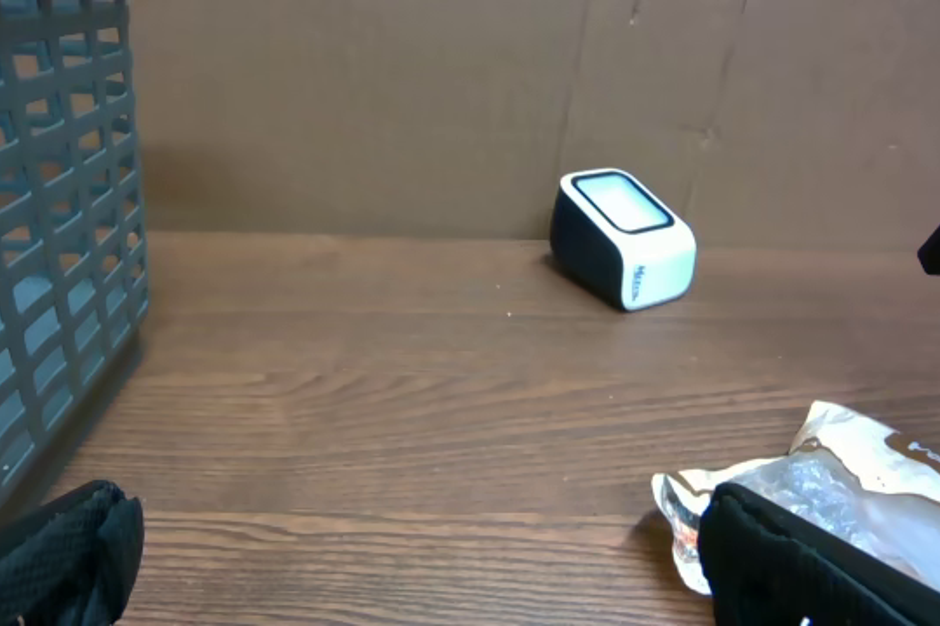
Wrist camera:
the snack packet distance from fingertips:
30 cm
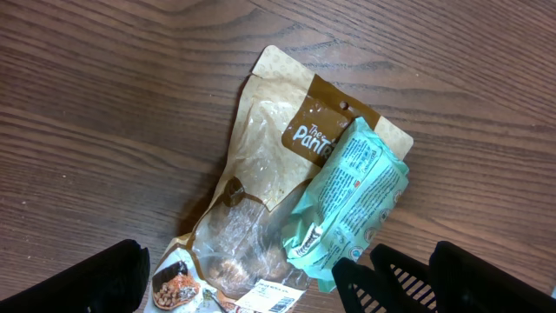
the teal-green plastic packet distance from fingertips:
13 cm
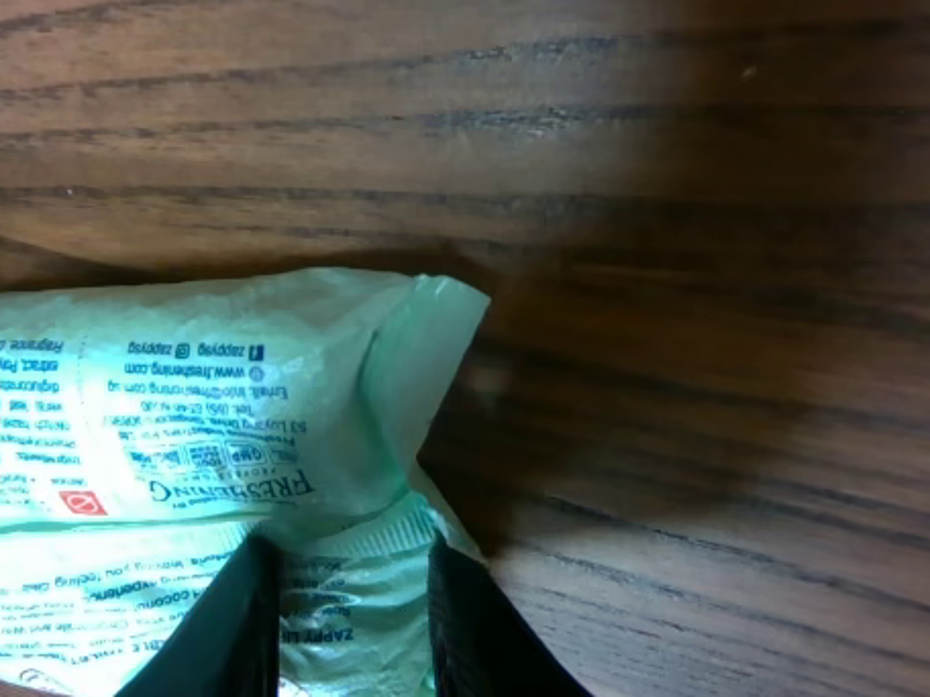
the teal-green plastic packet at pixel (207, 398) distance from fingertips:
4 cm
